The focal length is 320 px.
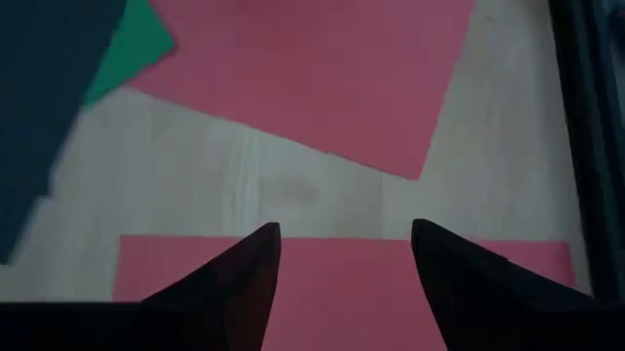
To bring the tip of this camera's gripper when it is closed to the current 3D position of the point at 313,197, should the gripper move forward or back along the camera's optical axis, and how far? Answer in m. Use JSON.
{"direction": "forward", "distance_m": 0.113}

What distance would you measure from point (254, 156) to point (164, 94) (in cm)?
9.1

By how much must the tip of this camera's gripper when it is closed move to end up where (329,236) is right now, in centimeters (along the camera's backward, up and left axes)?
(-10.7, -2.2, -0.1)

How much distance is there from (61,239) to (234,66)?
18.4 centimetres

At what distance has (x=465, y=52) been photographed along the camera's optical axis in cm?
23.1

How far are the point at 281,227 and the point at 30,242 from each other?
0.629ft

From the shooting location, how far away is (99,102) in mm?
252

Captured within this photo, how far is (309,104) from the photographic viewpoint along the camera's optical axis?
0.771ft

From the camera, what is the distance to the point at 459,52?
9.10 inches

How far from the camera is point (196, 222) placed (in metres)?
0.227

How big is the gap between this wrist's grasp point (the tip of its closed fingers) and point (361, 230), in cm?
11.0

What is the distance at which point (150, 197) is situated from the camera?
234mm

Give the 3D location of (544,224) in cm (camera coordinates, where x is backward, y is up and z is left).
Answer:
(-20.4, -3.1, -15.1)

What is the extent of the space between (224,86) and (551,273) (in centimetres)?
26.0

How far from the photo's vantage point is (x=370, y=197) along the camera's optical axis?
0.218m

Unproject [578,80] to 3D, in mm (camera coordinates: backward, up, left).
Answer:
(-210, 65, -179)

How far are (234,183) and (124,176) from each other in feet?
0.285

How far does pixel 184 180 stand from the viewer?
0.233 m

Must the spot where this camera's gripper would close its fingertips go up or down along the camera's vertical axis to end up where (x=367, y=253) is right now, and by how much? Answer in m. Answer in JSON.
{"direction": "down", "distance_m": 0.032}

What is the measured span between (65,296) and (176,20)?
22.8 cm

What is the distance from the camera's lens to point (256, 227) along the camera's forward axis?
222 millimetres

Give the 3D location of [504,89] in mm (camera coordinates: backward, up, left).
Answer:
(-223, 62, -136)
